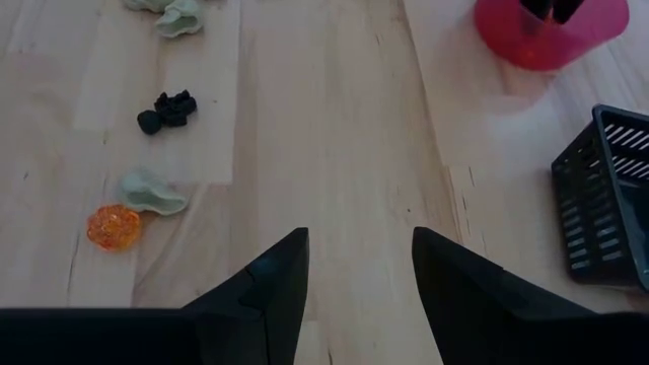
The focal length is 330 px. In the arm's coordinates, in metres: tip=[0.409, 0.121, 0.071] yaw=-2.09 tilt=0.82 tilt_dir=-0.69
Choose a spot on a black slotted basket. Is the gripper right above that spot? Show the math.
Black slotted basket: at (600, 167)
Spot straight below the gripper: (320, 279)
Error right in the picture ≈ 0.156 m
Error up in the picture ≈ 0.060 m
Picture right, in the arm's axes = (cos(yaw), sin(yaw)) = (cos(-2.09), sin(-2.09)) = (-0.496, -0.868)
Picture up, in the arm's axes = (-sin(yaw), cos(yaw)) = (0.868, -0.496)
Move = error right × picture right + error up × picture up = 0.156 × (-0.496, -0.868) + 0.060 × (0.868, -0.496) = (-0.025, -0.165) m
Goal = tip + move = (0.409, 0.121) + (-0.025, -0.165) = (0.384, -0.044) m
Distance to move = √((-0.025)² + (-0.165)²) = 0.167 m
Lined up (within 0.02 m)? 0.167 ≥ 0.02, so no
